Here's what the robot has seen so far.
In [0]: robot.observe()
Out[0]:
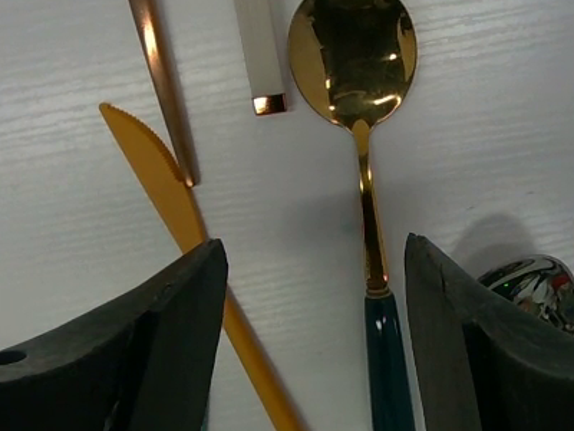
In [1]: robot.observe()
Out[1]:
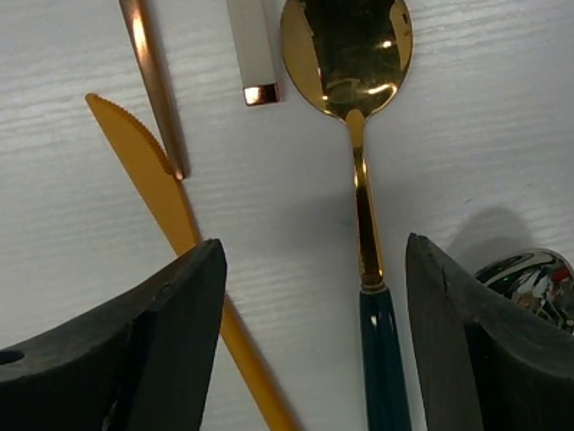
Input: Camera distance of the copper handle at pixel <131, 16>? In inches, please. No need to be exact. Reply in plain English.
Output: Depth: 7 inches.
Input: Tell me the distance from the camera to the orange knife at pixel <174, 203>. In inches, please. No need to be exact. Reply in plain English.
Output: It's about 8 inches away.
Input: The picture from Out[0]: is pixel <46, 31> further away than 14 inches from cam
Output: No.
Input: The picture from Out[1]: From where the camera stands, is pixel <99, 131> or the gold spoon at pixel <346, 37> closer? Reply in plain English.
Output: The gold spoon at pixel <346, 37> is closer to the camera.
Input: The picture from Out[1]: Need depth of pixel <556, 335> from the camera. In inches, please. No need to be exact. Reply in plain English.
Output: The camera is 3 inches from pixel <556, 335>.
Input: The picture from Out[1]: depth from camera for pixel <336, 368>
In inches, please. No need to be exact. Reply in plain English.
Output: Its depth is about 8 inches.
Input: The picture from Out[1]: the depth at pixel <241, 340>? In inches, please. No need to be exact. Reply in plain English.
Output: That's 8 inches.
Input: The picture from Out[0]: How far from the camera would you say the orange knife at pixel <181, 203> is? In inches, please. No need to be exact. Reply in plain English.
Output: Roughly 8 inches.
